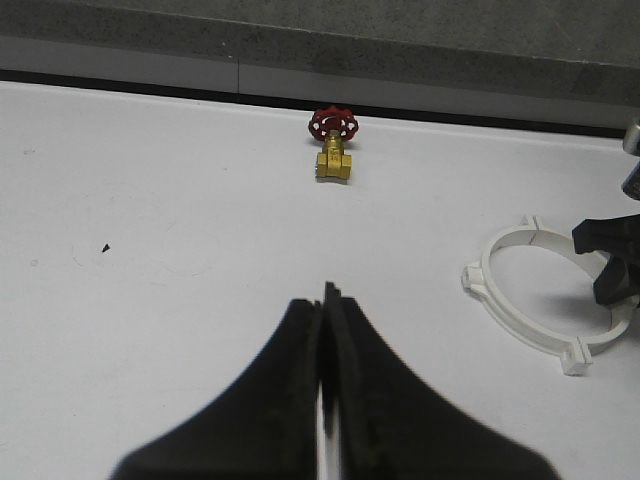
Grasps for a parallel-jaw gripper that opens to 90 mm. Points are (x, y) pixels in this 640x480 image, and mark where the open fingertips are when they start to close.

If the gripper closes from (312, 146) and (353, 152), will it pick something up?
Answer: Yes

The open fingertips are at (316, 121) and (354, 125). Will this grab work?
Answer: No

